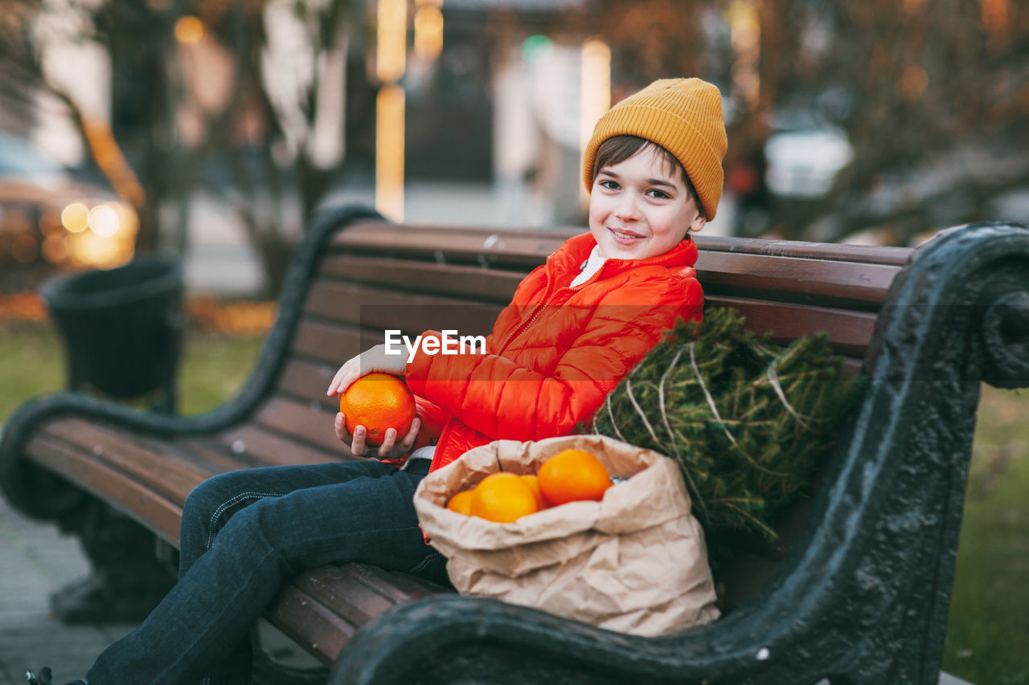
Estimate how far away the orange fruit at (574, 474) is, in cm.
205.9
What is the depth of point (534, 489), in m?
2.12
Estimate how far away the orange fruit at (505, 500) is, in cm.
206.1
